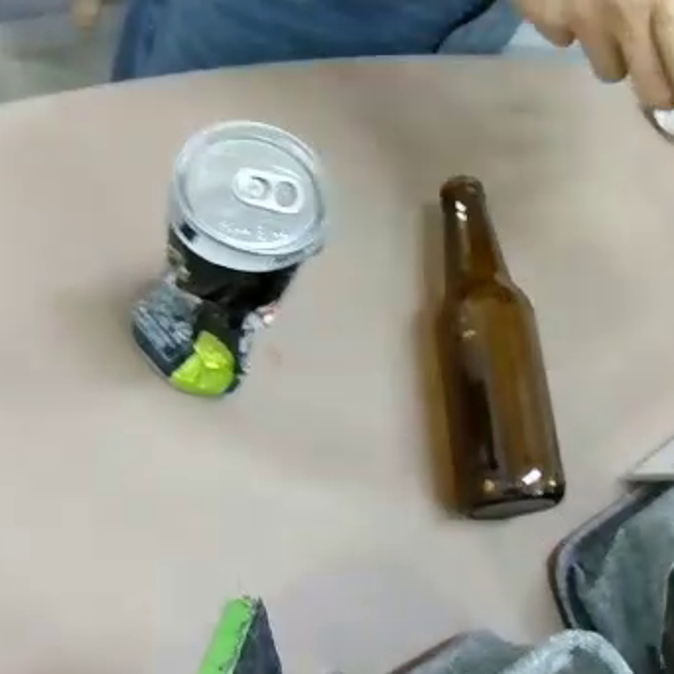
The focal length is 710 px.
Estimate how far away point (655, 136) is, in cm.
57.1
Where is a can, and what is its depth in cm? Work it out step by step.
Location: (247, 190)
Edges: (169, 241), (294, 277)
Apparent size = sqrt((294 - 169)^2 + (277 - 241)^2) = 130 px
True size: about 4.4 cm
Depth = focal length * true size / apparent size = 710 * 4.4 / 130 = 24.0 cm
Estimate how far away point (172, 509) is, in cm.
30.7
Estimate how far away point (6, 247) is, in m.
0.316
